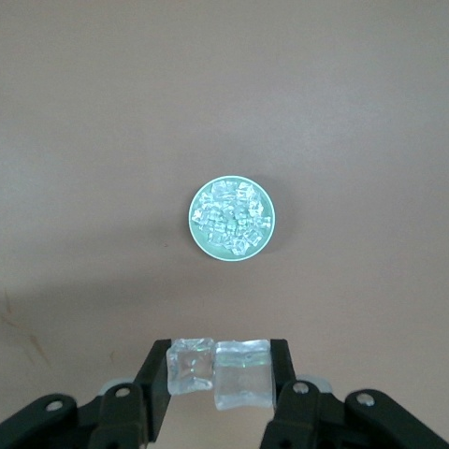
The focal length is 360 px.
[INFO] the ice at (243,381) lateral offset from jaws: 0.010 m right
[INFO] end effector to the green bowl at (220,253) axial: 0.413 m
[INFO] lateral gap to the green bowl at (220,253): 0.024 m left
